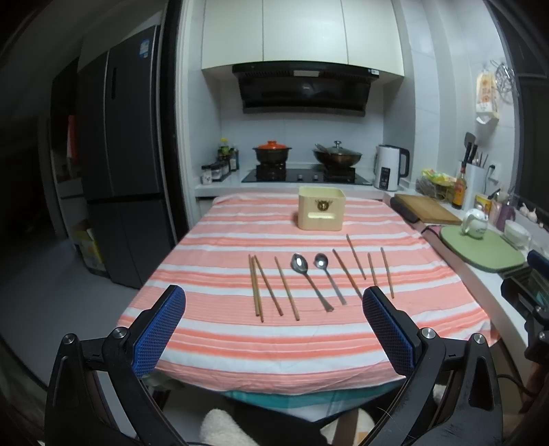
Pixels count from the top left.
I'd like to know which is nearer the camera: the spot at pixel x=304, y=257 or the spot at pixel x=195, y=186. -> The spot at pixel x=304, y=257
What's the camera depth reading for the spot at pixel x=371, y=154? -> 58.3 inches
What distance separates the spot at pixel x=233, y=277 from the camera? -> 20.2 inches
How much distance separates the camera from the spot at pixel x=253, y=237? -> 27.6 inches
